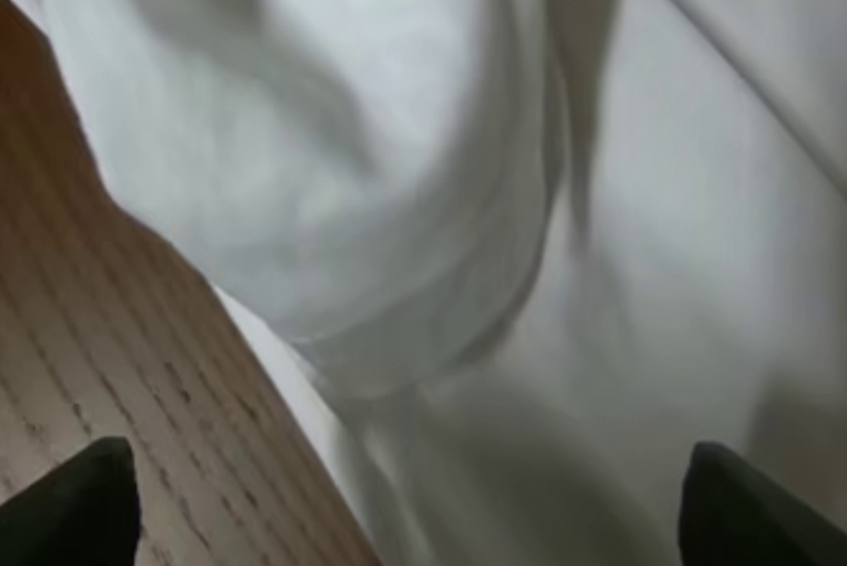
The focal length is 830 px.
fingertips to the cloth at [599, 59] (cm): 9.3
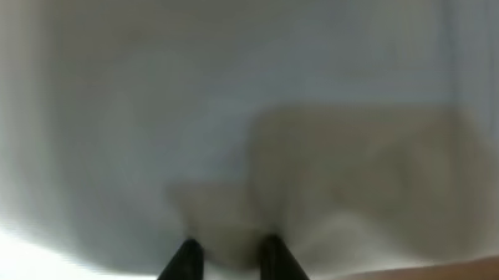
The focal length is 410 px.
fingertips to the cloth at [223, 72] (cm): 4.7
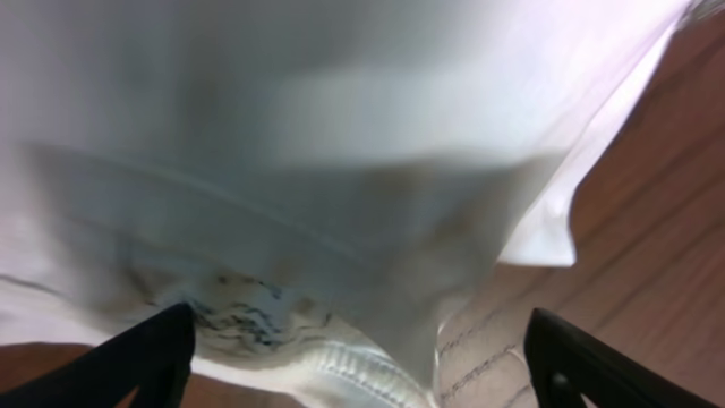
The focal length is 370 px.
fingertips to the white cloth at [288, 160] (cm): 6.4
